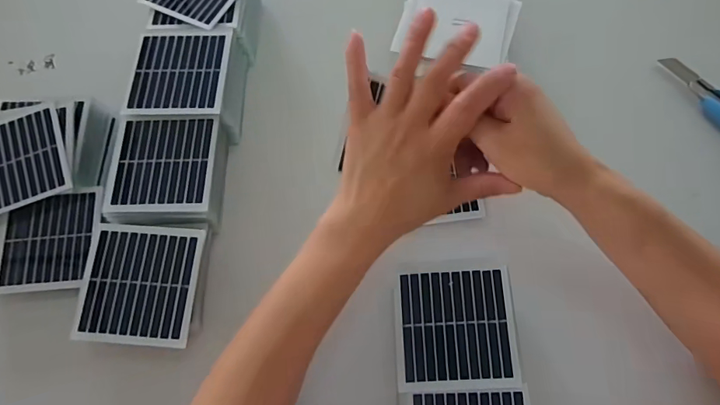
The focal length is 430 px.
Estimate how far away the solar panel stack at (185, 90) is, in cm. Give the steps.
Edges: (129, 87), (245, 87)
True size: about 11.3 cm
Size in pixels = 245 - 129 = 116 px
Depth = focal length * true size / size in pixels = 430 * 11.3 / 116 = 41.9 cm
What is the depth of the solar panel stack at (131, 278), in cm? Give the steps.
Edges: (79, 289), (198, 289)
True size: about 9.9 cm
Size in pixels = 198 - 79 = 119 px
Depth = focal length * true size / size in pixels = 430 * 9.9 / 119 = 35.8 cm
